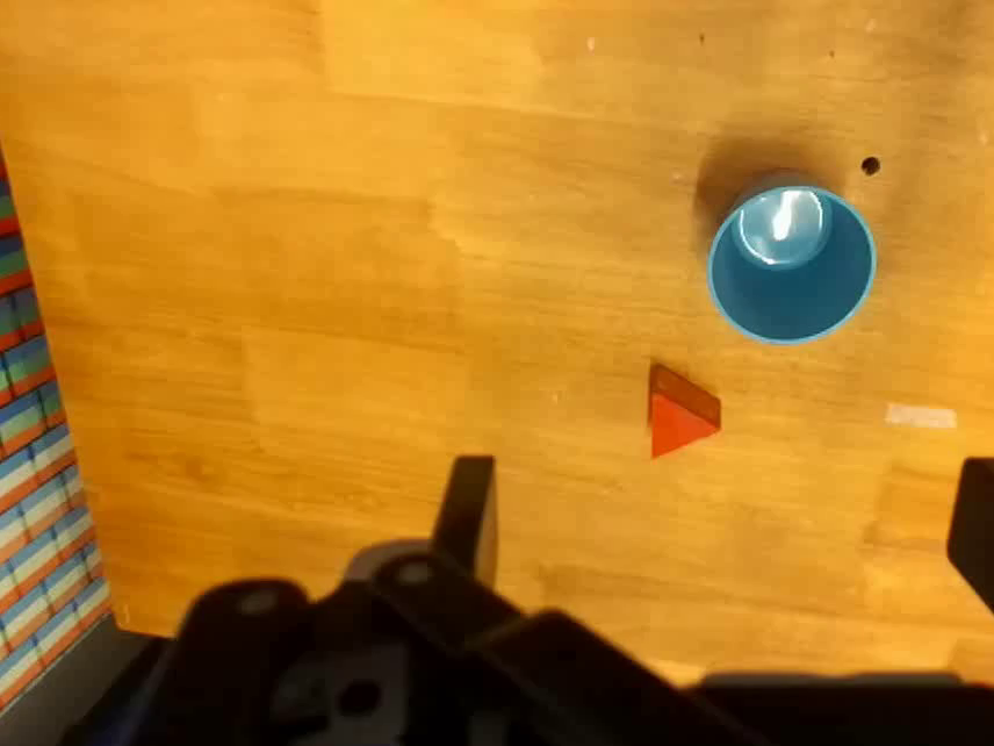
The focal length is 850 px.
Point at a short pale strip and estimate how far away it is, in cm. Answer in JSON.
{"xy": [920, 417], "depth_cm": 52.2}
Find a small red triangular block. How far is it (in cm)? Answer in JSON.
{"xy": [681, 415], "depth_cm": 50.6}
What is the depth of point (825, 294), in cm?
45.5
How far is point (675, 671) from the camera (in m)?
0.647
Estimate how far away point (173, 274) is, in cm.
56.9
